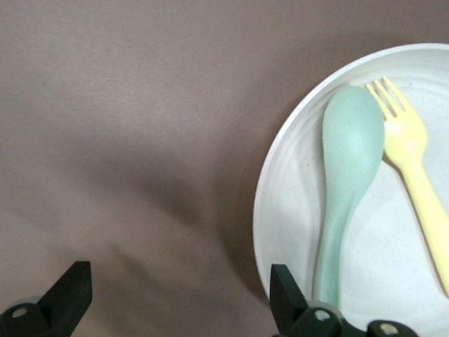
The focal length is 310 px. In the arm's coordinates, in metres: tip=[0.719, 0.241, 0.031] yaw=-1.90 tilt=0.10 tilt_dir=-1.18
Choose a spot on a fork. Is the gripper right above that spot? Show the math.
Fork: pixel (417, 163)
Spot straight below the gripper: (180, 262)
Offset right in the image ~ 0.150 m
Offset up in the image ~ 0.060 m
Image right, in the arm's axes = (cos(yaw), sin(yaw)) = (cos(-1.90), sin(-1.90)) = (-0.323, -0.946)
Image up, in the arm's axes = (-sin(yaw), cos(yaw)) = (0.946, -0.323)
Move = offset right * image right + offset up * image up = 0.150 * (-0.323, -0.946) + 0.060 * (0.946, -0.323) = (0.008, -0.161) m
Target = tip + move = (0.719, 0.241) + (0.008, -0.161) = (0.727, 0.080) m
Distance to move = sqrt(0.008**2 + (-0.161)**2) = 0.161 m
Lined up (within 0.02 m)? 0.161 >= 0.02, so no
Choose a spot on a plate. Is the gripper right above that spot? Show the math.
Plate: pixel (291, 210)
Spot straight below the gripper: (180, 262)
Offset right in the image ~ 0.072 m
Offset up in the image ~ 0.031 m
Image right, in the arm's axes = (cos(yaw), sin(yaw)) = (cos(-1.90), sin(-1.90)) = (-0.323, -0.946)
Image up, in the arm's axes = (-sin(yaw), cos(yaw)) = (0.946, -0.323)
Move = offset right * image right + offset up * image up = 0.072 * (-0.323, -0.946) + 0.031 * (0.946, -0.323) = (0.006, -0.078) m
Target = tip + move = (0.719, 0.241) + (0.006, -0.078) = (0.725, 0.163) m
Distance to move = sqrt(0.006**2 + (-0.078)**2) = 0.078 m
Lined up (within 0.02 m)? 0.078 >= 0.02, so no
